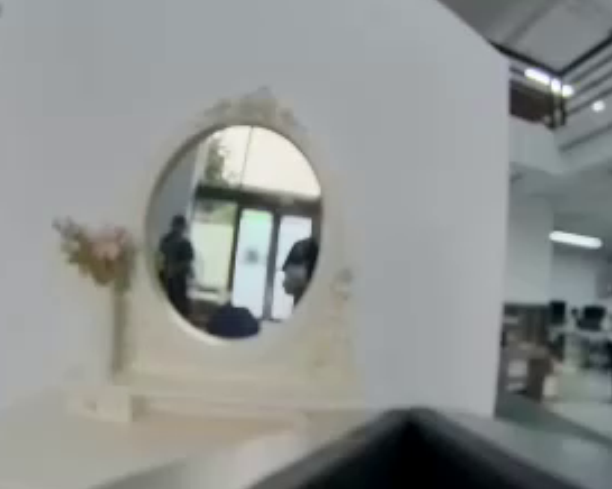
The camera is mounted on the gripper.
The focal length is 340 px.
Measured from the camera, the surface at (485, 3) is 12.3 ft away.
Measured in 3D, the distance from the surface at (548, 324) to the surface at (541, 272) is 2.6 ft.
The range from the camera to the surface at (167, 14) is 3.1 ft.
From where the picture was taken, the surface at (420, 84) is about 3.2 ft away.
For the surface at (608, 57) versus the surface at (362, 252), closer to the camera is the surface at (362, 252).
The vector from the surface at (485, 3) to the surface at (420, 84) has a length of 14.9 ft.
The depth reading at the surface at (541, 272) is 12.8 ft.
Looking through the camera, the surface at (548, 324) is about 12.7 ft away.
